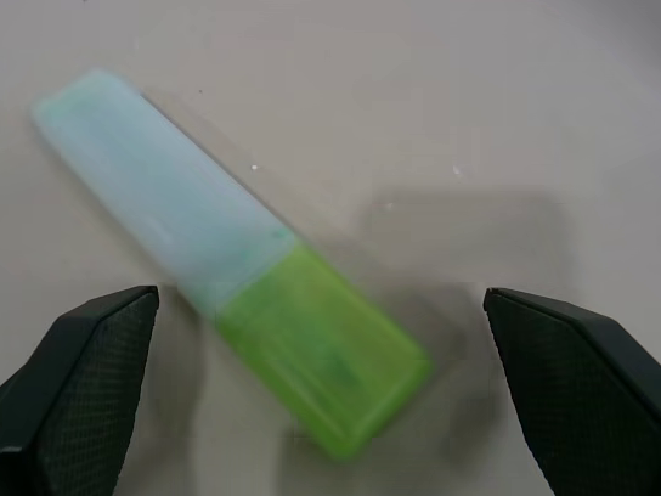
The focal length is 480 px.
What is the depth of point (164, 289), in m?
0.11
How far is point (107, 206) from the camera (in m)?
0.12
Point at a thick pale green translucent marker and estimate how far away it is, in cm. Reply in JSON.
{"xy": [338, 362], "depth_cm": 9.4}
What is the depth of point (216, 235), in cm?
11.0
